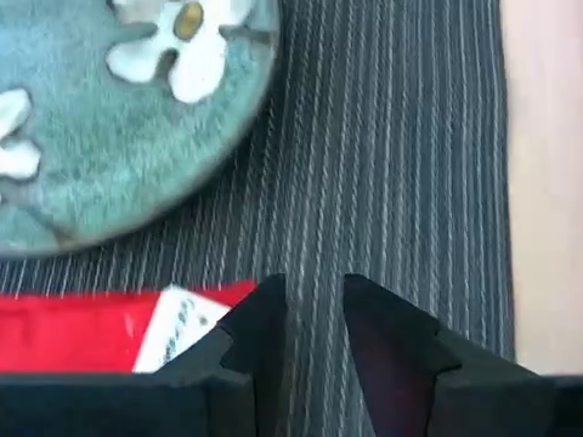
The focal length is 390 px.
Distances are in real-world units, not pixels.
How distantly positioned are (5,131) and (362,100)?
0.584 ft

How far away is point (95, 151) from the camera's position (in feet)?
0.609

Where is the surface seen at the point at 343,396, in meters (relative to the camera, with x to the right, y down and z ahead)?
(0.021, 0.074, 0.162)

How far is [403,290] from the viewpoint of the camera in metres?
0.173

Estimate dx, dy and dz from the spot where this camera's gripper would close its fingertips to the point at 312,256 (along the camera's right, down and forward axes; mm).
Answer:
(2, -3, 68)

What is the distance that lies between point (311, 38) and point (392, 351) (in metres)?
0.181

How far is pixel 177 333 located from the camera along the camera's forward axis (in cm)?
14.9

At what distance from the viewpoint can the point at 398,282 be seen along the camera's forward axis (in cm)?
17.4

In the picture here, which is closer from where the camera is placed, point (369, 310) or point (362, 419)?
point (369, 310)

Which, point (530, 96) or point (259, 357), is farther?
point (530, 96)

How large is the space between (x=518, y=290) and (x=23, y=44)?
0.919 feet

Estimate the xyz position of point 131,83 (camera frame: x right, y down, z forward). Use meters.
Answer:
(-0.081, -0.069, 0.197)

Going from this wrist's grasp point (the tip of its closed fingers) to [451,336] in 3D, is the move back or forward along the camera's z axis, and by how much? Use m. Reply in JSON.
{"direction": "back", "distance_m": 0.039}

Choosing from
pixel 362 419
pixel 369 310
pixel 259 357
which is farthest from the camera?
pixel 362 419

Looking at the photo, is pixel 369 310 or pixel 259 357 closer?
pixel 259 357

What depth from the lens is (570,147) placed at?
0.622 ft

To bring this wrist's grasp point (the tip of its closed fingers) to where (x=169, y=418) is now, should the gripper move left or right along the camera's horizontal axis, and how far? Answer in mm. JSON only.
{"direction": "left", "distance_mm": 18}

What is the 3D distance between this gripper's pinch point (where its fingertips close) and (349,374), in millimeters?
73

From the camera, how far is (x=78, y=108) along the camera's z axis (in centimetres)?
19.5

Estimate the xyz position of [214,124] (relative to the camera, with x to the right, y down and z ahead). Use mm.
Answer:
(-35, -42, 176)

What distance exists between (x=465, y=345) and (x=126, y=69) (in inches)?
7.95

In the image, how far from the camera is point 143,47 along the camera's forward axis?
203 mm

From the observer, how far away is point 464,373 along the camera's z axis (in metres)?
0.057

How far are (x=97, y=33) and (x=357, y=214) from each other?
0.562 ft

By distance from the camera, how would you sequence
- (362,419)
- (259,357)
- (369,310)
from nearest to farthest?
(259,357), (369,310), (362,419)

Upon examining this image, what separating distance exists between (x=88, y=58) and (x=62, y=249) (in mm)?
110

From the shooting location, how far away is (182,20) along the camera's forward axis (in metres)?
0.204
